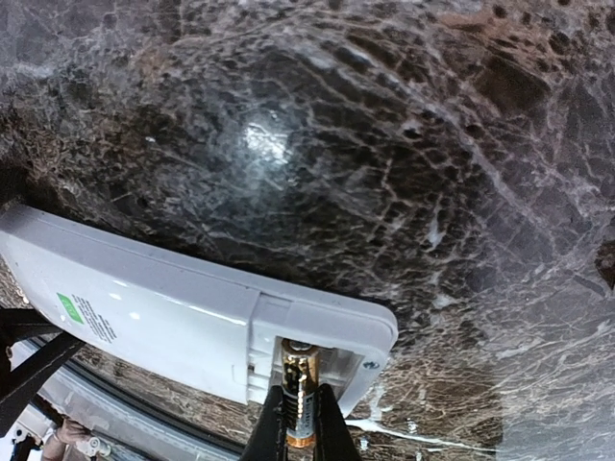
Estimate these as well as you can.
How far away from the viewer does the remote near 164,322 sit? I need it in centimeters. Return JSON.

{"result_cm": 7.8}

How much is the distance from the remote near 164,322 to the gold-and-black battery near 300,408? I need it in centimeters. Return JSON.

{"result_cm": 4.4}

More than 20 cm between the camera and the point at 264,205? Return JSON.

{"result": false}

Could you work out the distance between the point at 240,314 and the point at 296,229? I need it in centimeters. Return JSON.

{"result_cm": 2.3}

At what distance from the camera does the point at 249,356 appear? I need it in centimeters. Return JSON.

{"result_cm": 8.0}

Q: distance between the point at 249,356 and the point at 88,310? I need it in centimeters. Return JSON.

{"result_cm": 5.4}

I need the actual distance from the point at 158,444 to the point at 54,276, not the on-screen one. I need it in centimeters. Return JSON.

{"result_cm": 32.9}

